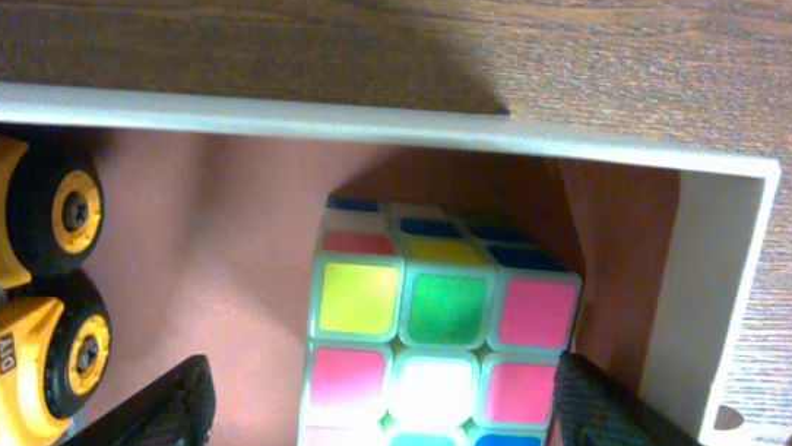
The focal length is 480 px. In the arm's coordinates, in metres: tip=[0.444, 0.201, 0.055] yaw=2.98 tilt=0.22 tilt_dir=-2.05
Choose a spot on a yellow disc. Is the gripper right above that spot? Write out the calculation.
Yellow disc: at (79, 186)
Where the gripper would land: (370, 371)
Offset right in the image ≈ -0.069 m
Offset up in the image ≈ 0.034 m
Image right, in the arm's axes = (cos(yaw), sin(yaw)) = (cos(2.98), sin(2.98)) = (-0.987, 0.161)
Image up, in the arm's axes = (-sin(yaw), cos(yaw)) = (-0.161, -0.987)
Move = offset right × image right + offset up × image up = -0.069 × (-0.987, 0.161) + 0.034 × (-0.161, -0.987) = (0.063, -0.045) m
Goal = tip + move = (0.444, 0.201) + (0.063, -0.045) = (0.507, 0.156) m
Length of the move = √(0.063² + (-0.045)²) = 0.077 m
Lined up (within 0.02 m)? 0.077 ≥ 0.02, so no
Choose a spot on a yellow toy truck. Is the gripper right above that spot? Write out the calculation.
Yellow toy truck: at (8, 312)
Where the gripper would land: (370, 371)
Offset right in the image ≈ -0.088 m
Offset up in the image ≈ 0.004 m
Image right, in the arm's axes = (cos(yaw), sin(yaw)) = (cos(2.98), sin(2.98)) = (-0.987, 0.161)
Image up, in the arm's axes = (-sin(yaw), cos(yaw)) = (-0.161, -0.987)
Move = offset right × image right + offset up × image up = -0.088 × (-0.987, 0.161) + 0.004 × (-0.161, -0.987) = (0.086, -0.018) m
Goal = tip + move = (0.444, 0.201) + (0.086, -0.018) = (0.530, 0.183) m
Length of the move = √(0.086² + (-0.018)²) = 0.088 m
Lined up (within 0.02 m)? 0.088 ≥ 0.02, so no
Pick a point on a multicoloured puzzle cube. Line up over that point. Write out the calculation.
Multicoloured puzzle cube: at (443, 306)
Where the gripper would land: (370, 371)
Offset right in the image ≈ 0.015 m
Offset up in the image ≈ 0.015 m
Image right, in the arm's axes = (cos(yaw), sin(yaw)) = (cos(2.98), sin(2.98)) = (-0.987, 0.161)
Image up, in the arm's axes = (-sin(yaw), cos(yaw)) = (-0.161, -0.987)
Move = offset right × image right + offset up × image up = 0.015 × (-0.987, 0.161) + 0.015 × (-0.161, -0.987) = (-0.017, -0.012) m
Goal = tip + move = (0.444, 0.201) + (-0.017, -0.012) = (0.427, 0.189) m
Length of the move = √((-0.017)² + (-0.012)²) = 0.021 m
Lined up already (within 0.02 m)? 0.021 ≥ 0.02, so no
